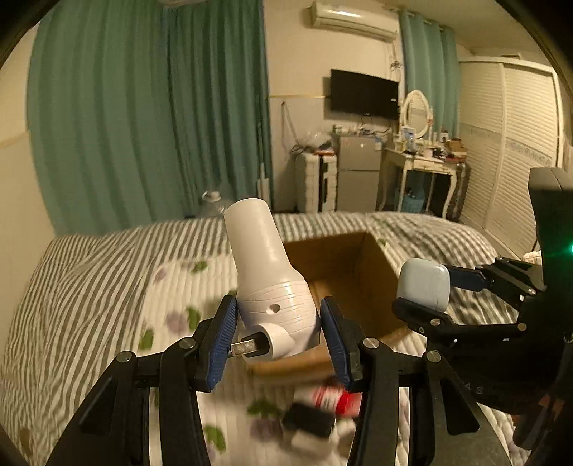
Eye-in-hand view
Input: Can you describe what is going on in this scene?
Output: A black gripper holds a white bulb-shaped object above a bed with striped and floral fabric, where an open brown box and a few small items lie. Behind the bed is a room with green curtains, a wall-mounted screen, an air conditioner and a table with a mirror.
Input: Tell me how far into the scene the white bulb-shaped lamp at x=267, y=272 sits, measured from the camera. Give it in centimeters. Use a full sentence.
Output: From the lens, the white bulb-shaped lamp at x=267, y=272 is about 10.8 centimetres away.
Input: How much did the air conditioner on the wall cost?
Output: Can't tell from the photo
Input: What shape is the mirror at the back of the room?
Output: Oval
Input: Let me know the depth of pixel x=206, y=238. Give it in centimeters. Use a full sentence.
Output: The distance between the lens and pixel x=206, y=238 is 51.6 centimetres.
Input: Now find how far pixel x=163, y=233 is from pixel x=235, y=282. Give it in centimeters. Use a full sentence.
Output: Taking depth into account, pixel x=235, y=282 and pixel x=163, y=233 are 26.6 centimetres apart.
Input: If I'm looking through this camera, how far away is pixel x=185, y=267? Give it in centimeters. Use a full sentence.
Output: Relative to the camera, pixel x=185, y=267 sits at a depth of 43.4 centimetres.
